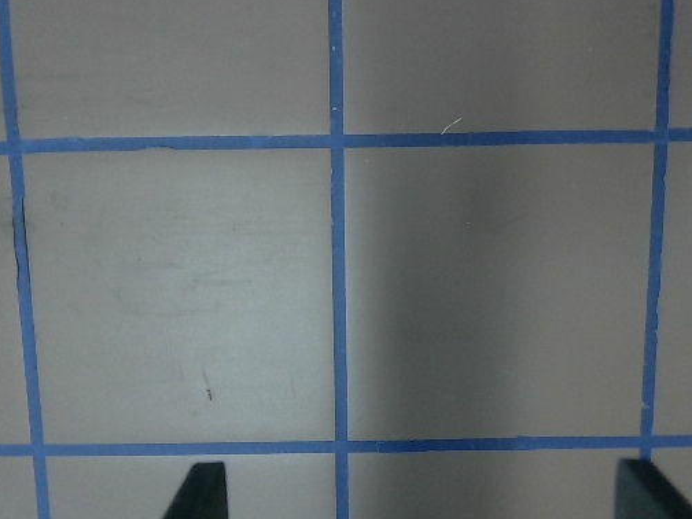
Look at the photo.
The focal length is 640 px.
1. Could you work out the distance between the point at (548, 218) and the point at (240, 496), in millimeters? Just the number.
325
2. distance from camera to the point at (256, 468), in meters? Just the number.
0.511
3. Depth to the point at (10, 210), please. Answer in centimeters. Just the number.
48.6
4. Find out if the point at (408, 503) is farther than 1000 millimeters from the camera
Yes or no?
no
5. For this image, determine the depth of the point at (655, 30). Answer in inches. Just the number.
17.6
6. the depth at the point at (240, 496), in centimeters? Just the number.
51.5
